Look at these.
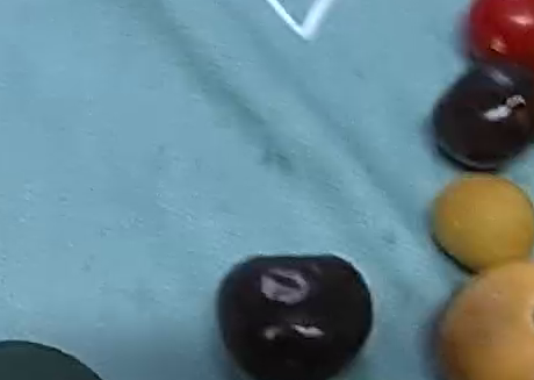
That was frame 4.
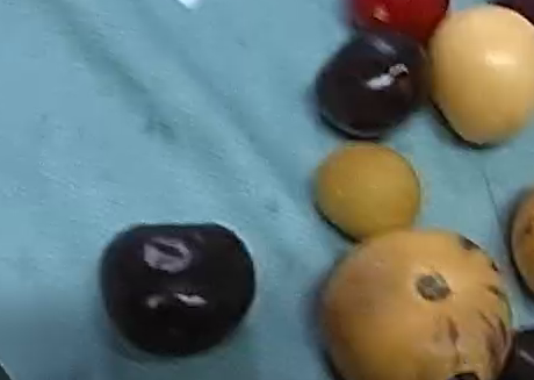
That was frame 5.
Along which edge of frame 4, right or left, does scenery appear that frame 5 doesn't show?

Left.

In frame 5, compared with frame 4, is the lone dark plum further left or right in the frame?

Left.

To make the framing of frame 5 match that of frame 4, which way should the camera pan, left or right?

Left.

